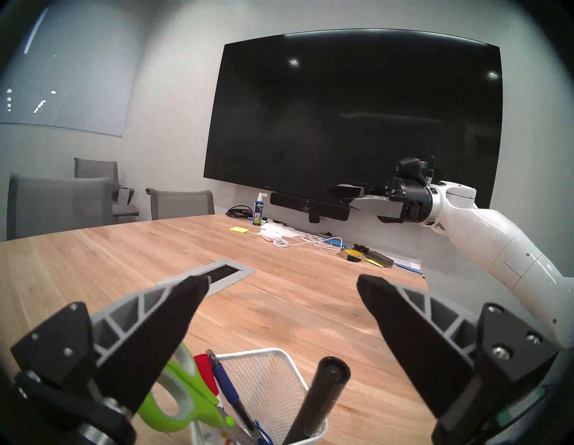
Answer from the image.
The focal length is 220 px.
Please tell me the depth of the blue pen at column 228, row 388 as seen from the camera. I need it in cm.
The blue pen at column 228, row 388 sits about 16.3 centimeters away.
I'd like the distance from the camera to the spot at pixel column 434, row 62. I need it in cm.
Approximately 87.5 centimeters.
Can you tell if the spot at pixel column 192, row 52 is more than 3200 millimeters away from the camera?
No
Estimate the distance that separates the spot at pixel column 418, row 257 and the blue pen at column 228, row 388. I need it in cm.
~121.9 centimeters
